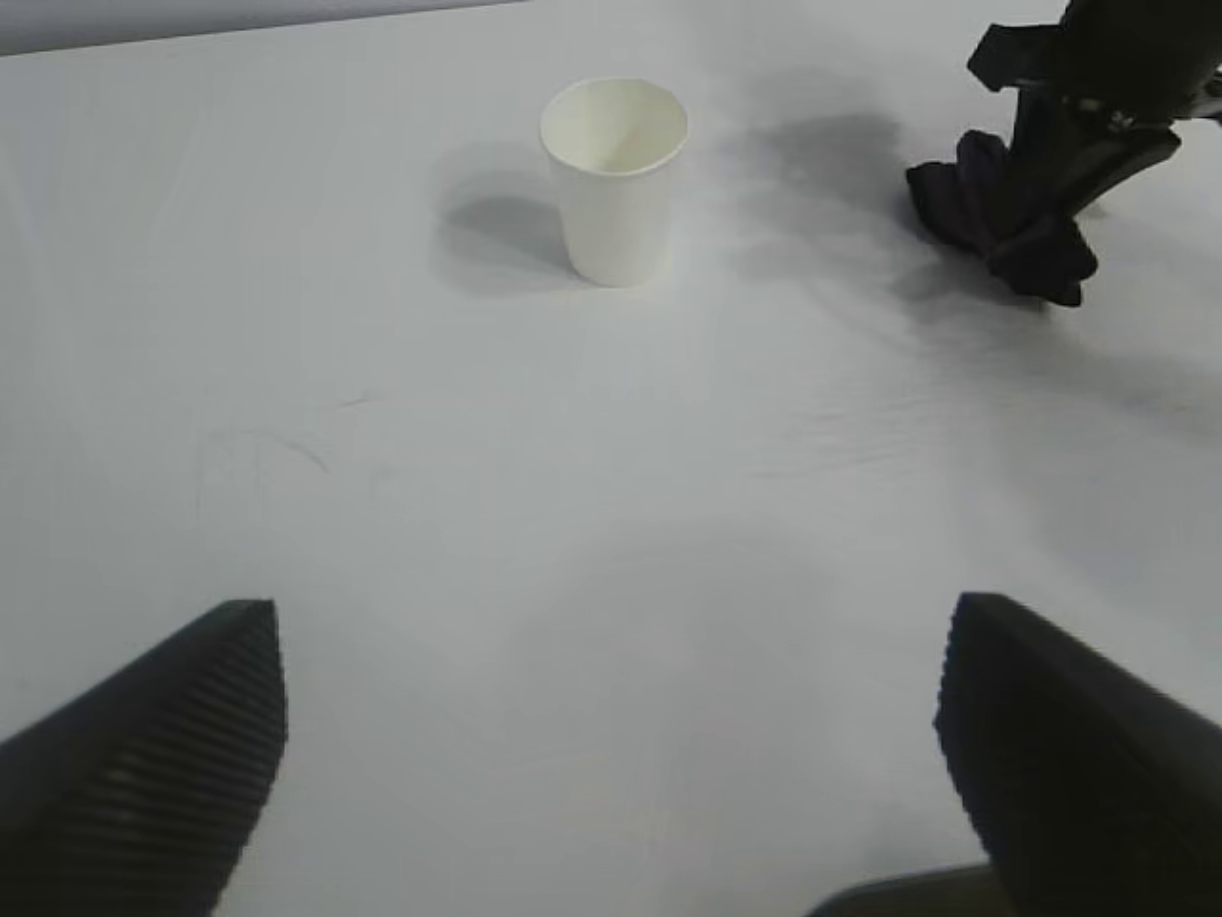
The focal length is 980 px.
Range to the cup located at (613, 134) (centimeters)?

49.8

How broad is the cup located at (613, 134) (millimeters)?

55

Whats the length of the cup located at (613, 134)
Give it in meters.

0.099

